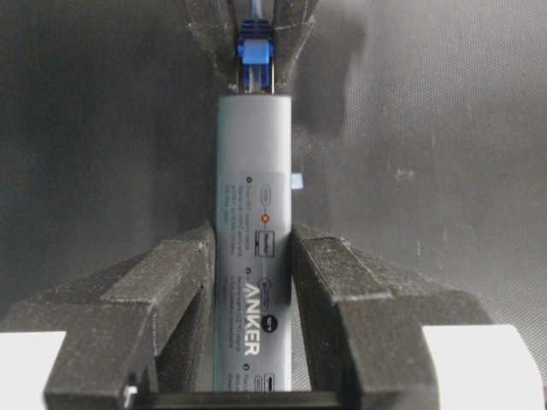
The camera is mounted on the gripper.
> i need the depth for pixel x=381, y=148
0.161 metres
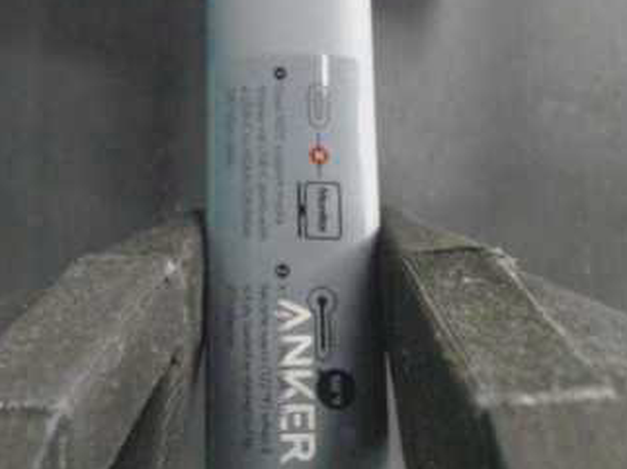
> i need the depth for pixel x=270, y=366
0.148 metres
